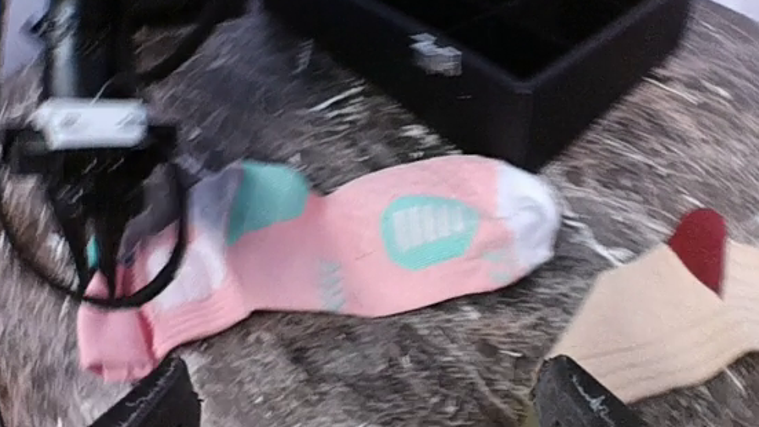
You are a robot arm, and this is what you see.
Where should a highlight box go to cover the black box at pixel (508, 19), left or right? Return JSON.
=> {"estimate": "right"}
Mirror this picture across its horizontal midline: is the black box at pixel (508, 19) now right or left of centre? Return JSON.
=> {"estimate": "right"}
